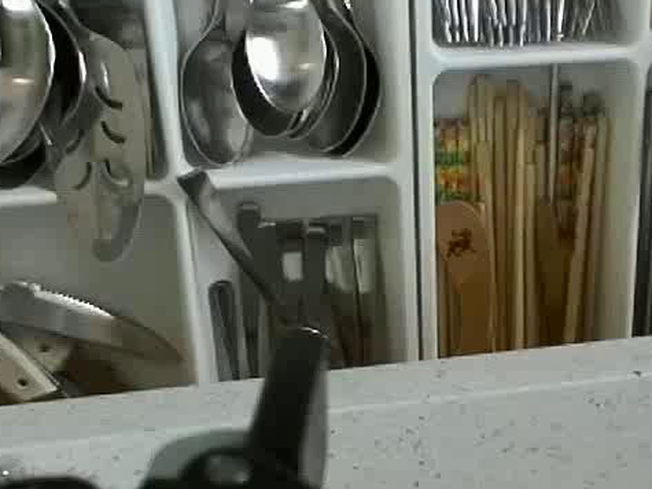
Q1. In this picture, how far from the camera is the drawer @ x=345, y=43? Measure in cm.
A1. around 52.9 centimetres

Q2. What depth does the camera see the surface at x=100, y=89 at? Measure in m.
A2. around 0.516 metres

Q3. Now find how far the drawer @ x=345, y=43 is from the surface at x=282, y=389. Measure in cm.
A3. around 41.3 centimetres

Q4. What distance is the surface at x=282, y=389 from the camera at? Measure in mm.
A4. around 136 millimetres

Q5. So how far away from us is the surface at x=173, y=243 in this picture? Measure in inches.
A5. around 21.9 inches

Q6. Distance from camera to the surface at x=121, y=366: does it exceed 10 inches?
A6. yes

